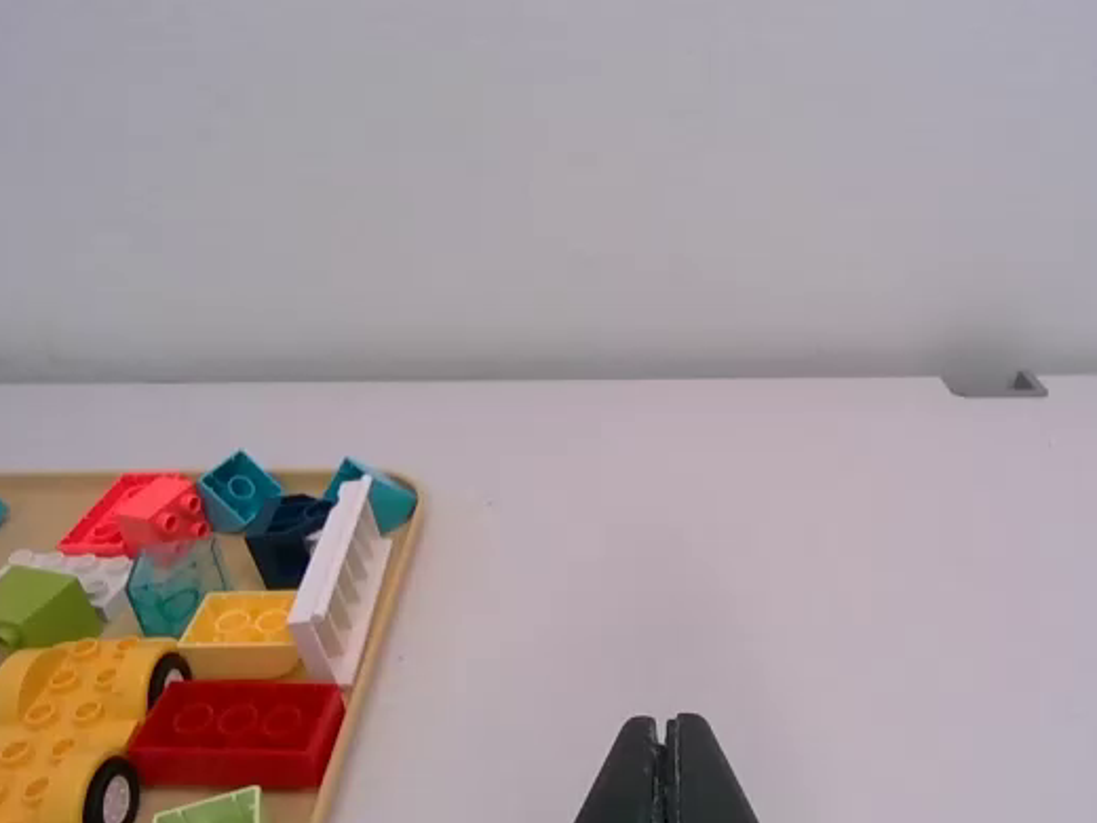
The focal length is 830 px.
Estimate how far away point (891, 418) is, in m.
0.52
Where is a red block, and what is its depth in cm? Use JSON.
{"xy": [239, 733], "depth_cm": 28.8}
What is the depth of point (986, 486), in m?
0.46
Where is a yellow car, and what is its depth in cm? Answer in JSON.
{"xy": [47, 750], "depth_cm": 28.2}
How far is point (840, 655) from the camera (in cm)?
35.2
